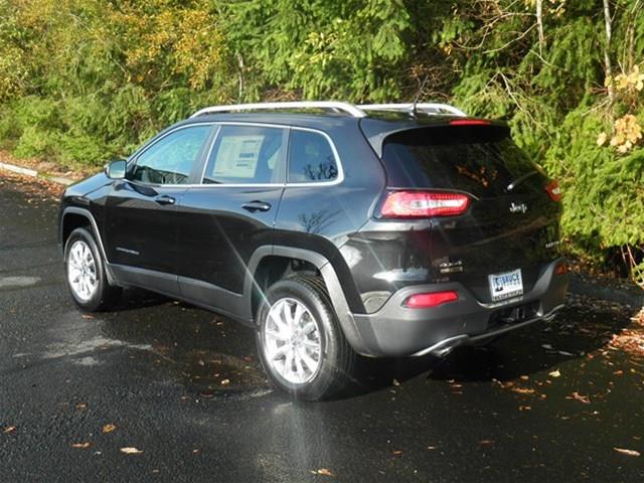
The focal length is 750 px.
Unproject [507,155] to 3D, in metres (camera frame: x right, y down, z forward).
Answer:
(1.20, -0.56, 4.87)

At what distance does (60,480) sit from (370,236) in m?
2.04

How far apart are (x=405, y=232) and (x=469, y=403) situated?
129 centimetres

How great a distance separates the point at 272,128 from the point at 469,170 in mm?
1393

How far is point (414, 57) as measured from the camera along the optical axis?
31.9ft

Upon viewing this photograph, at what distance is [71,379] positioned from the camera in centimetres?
505

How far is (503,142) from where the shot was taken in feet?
16.2

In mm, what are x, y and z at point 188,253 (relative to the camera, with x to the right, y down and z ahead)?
(-981, 85, 5527)

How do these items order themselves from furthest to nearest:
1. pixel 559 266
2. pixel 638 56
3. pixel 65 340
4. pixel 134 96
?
pixel 134 96, pixel 638 56, pixel 65 340, pixel 559 266

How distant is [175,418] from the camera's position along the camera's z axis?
4.46 meters

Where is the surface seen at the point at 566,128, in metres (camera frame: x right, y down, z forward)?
(2.64, -1.23, 8.14)

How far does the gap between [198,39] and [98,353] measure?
9.21m

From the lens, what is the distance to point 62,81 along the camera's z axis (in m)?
19.0

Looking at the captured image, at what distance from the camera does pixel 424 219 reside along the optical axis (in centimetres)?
418

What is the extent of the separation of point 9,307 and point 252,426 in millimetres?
3369

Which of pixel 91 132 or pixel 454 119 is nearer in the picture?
pixel 454 119

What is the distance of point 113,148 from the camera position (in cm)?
1727

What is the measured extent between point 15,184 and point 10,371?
11.5m

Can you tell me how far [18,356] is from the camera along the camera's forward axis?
18.0 ft

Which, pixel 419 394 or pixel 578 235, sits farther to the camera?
pixel 578 235

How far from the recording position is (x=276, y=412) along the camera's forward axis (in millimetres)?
4570

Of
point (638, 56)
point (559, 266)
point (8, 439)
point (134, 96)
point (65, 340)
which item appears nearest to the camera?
point (8, 439)

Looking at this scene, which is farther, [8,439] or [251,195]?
[251,195]
